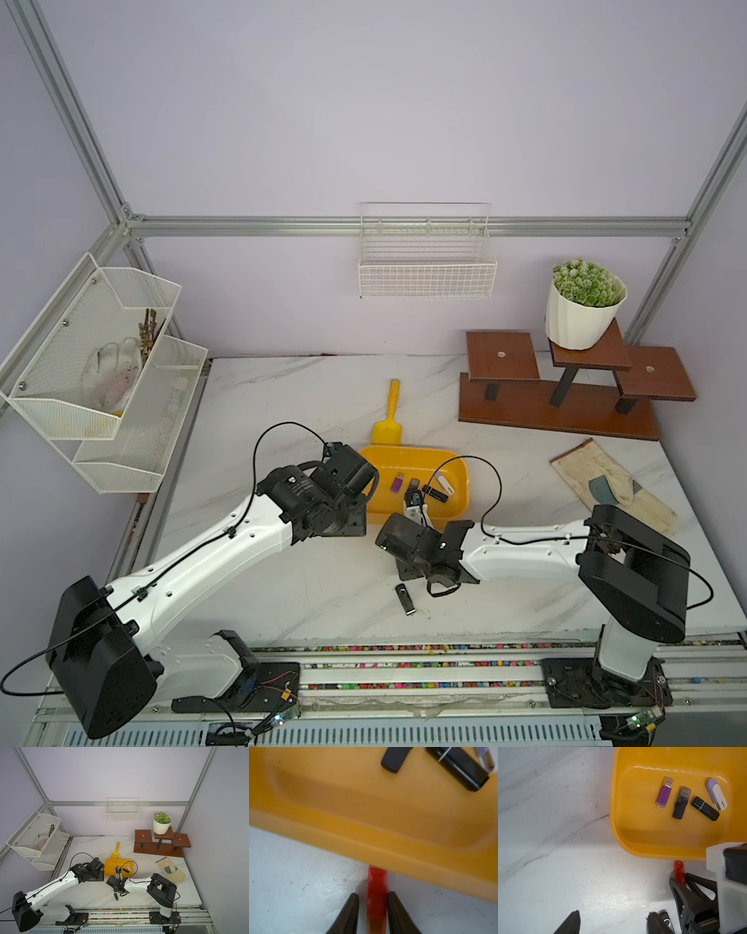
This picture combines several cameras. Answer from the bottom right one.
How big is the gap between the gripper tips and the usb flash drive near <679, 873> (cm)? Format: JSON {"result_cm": 18.3}
